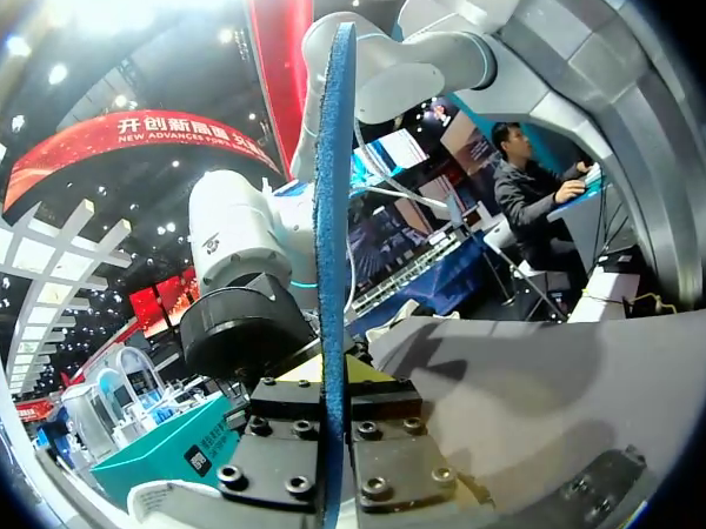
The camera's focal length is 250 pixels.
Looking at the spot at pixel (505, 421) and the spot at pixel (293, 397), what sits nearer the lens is the spot at pixel (293, 397).
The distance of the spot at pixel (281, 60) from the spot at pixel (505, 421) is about 4823 mm.
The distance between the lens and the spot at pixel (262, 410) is 70 mm.
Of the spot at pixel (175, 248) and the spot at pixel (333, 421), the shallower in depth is the spot at pixel (333, 421).
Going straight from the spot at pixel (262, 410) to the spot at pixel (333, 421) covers 25 mm.
